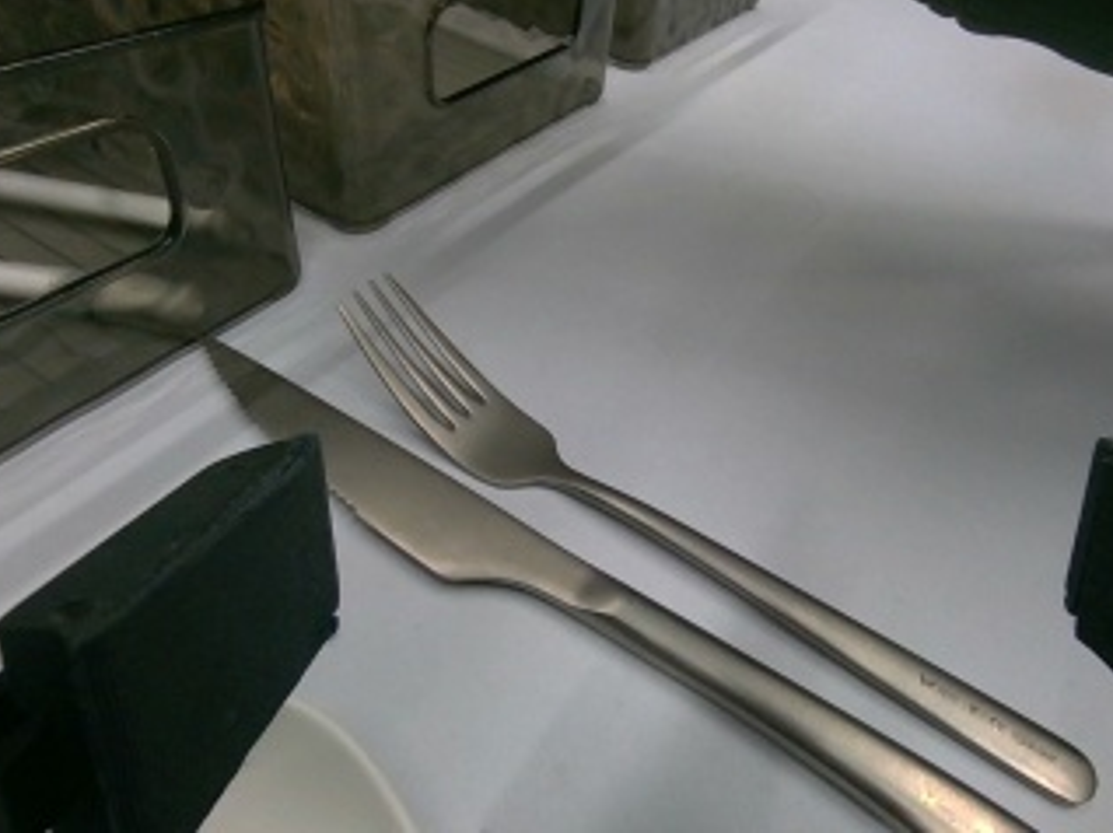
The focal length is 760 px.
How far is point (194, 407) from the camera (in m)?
0.18
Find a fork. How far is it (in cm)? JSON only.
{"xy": [470, 421], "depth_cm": 19.4}
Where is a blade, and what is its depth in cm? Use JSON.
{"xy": [414, 505], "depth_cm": 17.2}
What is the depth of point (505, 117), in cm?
27.5
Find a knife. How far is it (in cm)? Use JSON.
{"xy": [456, 533], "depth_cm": 16.9}
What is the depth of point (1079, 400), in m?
0.24
